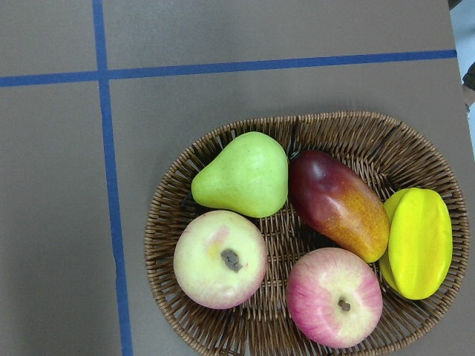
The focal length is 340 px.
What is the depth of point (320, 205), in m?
0.297
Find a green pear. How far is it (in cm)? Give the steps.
Location: (245, 181)
Endpoints: (234, 210), (252, 131)
Size in the image = sqrt((252 - 234)^2 + (210 - 131)^2) = 81 px
Real size: about 7.1 cm
Distance from the camera = focal length * real size / size in the image = 340 * 7.1 / 81 = 29.8 cm
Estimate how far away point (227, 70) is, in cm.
36.4
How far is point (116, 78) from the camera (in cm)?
34.9
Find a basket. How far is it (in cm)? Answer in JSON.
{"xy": [388, 153], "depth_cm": 35.1}
